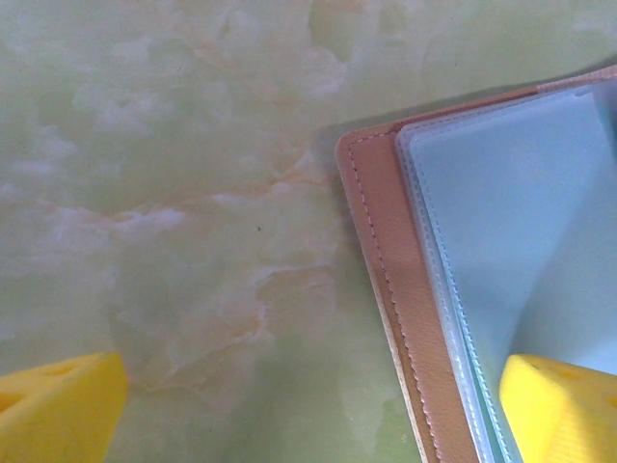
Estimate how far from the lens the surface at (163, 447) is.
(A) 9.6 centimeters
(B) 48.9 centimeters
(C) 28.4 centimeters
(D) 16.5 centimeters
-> (A) 9.6 centimeters
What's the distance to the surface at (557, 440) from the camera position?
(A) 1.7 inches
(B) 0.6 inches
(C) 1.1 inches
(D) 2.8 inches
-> (D) 2.8 inches
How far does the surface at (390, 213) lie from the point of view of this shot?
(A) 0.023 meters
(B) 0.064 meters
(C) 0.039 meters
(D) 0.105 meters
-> (D) 0.105 meters
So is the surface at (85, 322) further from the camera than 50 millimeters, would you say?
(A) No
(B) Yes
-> (B) Yes
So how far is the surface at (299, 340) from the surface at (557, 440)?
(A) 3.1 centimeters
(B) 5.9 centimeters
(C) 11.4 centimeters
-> (B) 5.9 centimeters
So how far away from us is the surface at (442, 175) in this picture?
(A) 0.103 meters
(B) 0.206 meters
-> (A) 0.103 meters
